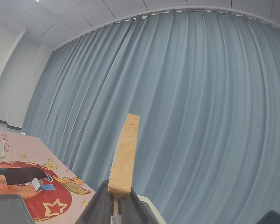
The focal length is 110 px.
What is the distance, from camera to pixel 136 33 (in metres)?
1.442

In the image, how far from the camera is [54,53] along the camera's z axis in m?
2.687

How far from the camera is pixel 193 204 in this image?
641mm

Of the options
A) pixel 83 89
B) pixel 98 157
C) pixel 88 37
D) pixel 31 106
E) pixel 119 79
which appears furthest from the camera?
pixel 31 106

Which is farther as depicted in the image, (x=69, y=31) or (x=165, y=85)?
(x=69, y=31)

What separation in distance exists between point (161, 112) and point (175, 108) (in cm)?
12.6

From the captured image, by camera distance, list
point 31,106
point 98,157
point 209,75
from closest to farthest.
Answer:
point 209,75 → point 98,157 → point 31,106

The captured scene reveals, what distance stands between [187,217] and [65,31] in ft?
12.375

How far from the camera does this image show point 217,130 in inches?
30.12

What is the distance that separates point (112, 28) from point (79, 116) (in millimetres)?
1642

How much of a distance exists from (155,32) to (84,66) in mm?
1161

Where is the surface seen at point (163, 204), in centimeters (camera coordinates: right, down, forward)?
(21.0, 67.8, 68.9)

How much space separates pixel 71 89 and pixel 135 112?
4.003 feet

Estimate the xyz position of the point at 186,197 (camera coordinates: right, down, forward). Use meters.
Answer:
(0.369, 0.605, 0.684)

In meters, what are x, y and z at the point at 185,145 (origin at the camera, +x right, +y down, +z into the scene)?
(0.340, 0.240, 0.803)

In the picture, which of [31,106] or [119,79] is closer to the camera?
[119,79]

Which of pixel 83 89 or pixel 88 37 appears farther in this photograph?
pixel 88 37

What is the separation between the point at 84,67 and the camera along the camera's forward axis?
5.295 feet

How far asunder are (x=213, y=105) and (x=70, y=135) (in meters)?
1.528

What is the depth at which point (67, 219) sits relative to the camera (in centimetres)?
19.2

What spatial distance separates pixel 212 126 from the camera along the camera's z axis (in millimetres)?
785

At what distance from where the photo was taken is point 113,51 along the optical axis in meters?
1.459

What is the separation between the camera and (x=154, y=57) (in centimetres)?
117.5
